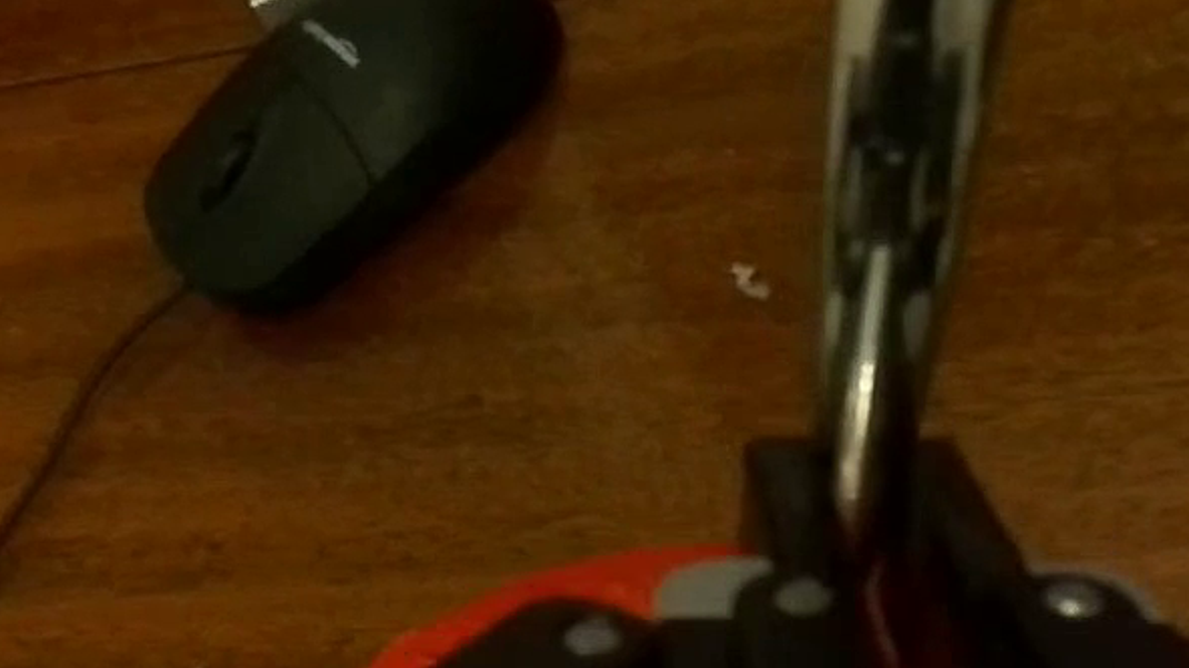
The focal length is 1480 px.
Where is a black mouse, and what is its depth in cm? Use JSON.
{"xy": [391, 83], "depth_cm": 31.7}
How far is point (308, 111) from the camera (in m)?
0.318
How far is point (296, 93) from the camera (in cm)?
32.0
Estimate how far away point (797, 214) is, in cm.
30.3
